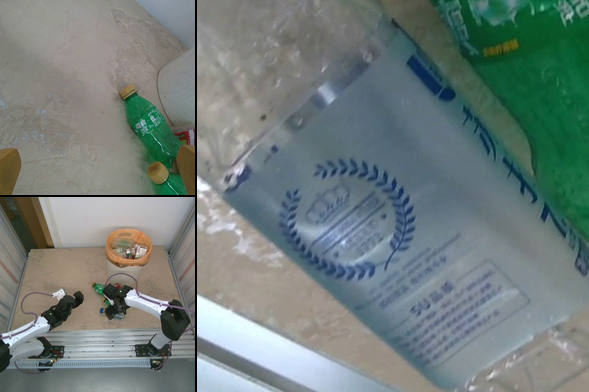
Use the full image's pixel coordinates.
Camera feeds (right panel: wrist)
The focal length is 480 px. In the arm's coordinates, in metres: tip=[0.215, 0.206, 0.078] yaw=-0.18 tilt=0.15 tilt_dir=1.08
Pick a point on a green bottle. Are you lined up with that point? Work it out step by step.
Green bottle: at (586, 36)
Going straight down, the gripper lands at: (390, 274)
Error right in the picture ≈ 0.035 m
Error up in the picture ≈ 0.053 m
Picture right, in the arm's axes = (cos(yaw), sin(yaw)) = (cos(-0.18), sin(-0.18)) = (0.984, -0.179)
Picture up, in the arm's axes = (-sin(yaw), cos(yaw)) = (0.179, 0.984)
Move = error right · picture right + error up · picture up = 0.035 · (0.984, -0.179) + 0.053 · (0.179, 0.984) = (0.044, 0.046) m
Target = tip + move = (0.215, 0.206) + (0.044, 0.046) = (0.259, 0.252) m
Length of the move = √(0.044² + 0.046²) = 0.064 m
Lined up (within 0.02 m)? 0.064 ≥ 0.02, so no
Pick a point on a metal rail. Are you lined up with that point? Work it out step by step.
Metal rail: at (248, 369)
Going straight down, the gripper lands at: (390, 274)
Error right in the picture ≈ -0.054 m
Error up in the picture ≈ -0.081 m
Picture right, in the arm's axes = (cos(yaw), sin(yaw)) = (cos(-0.18), sin(-0.18)) = (0.984, -0.179)
Picture up, in the arm's axes = (-sin(yaw), cos(yaw)) = (0.179, 0.984)
Move = error right · picture right + error up · picture up = -0.054 · (0.984, -0.179) + (-0.081) · (0.179, 0.984) = (-0.068, -0.070) m
Target = tip + move = (0.215, 0.206) + (-0.068, -0.070) = (0.147, 0.136) m
Length of the move = √((-0.068)² + (-0.070)²) = 0.098 m
Lined up (within 0.02 m)? 0.098 ≥ 0.02, so no
